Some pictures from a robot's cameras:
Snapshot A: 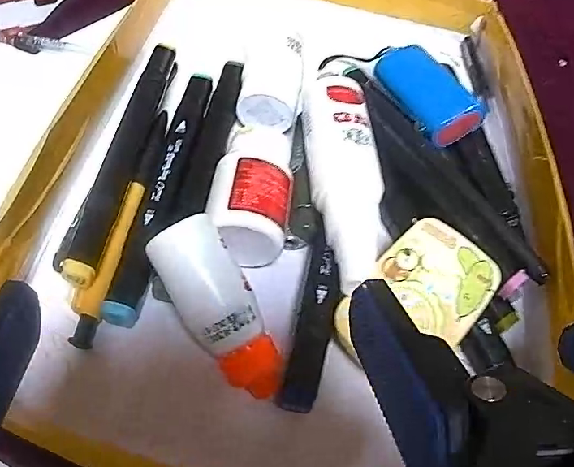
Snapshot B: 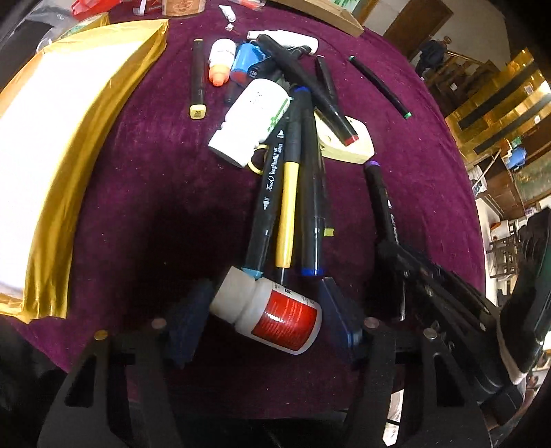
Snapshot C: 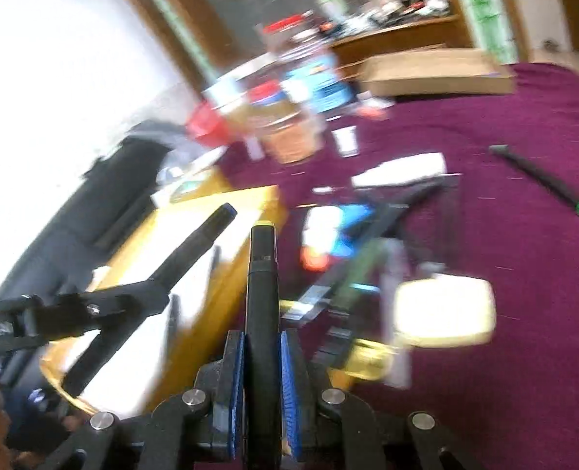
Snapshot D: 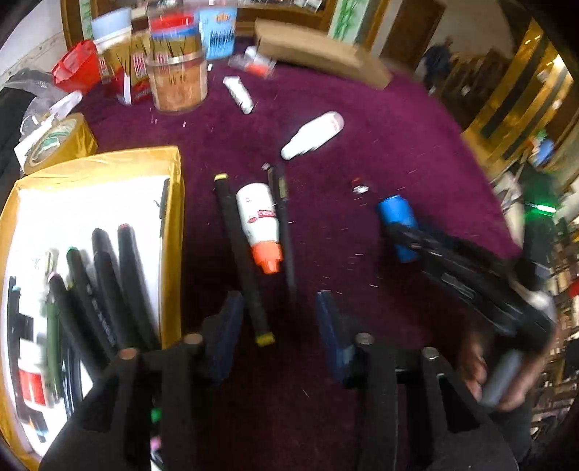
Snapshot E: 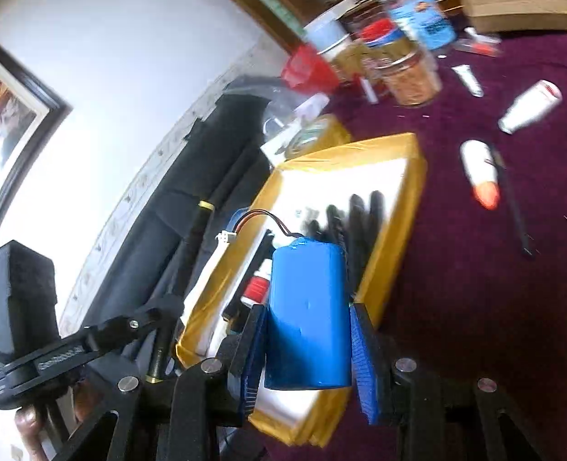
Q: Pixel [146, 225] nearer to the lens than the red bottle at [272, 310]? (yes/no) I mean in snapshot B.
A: no
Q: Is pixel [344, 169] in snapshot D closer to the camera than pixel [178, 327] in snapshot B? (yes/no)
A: no
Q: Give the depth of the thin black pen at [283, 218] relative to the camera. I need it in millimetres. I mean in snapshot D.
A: 190
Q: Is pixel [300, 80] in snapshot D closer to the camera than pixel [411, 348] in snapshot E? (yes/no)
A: no
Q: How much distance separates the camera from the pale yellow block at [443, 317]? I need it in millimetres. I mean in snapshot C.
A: 180
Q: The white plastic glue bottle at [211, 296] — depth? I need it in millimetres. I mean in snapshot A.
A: 166
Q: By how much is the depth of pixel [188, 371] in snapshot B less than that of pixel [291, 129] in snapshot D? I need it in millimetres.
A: 158
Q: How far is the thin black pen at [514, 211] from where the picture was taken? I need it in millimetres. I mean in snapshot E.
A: 178
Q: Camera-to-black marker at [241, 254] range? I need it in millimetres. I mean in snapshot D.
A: 164
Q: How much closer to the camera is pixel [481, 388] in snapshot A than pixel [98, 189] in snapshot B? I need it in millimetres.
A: 35
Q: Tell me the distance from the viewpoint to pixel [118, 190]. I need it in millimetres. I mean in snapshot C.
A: 1226
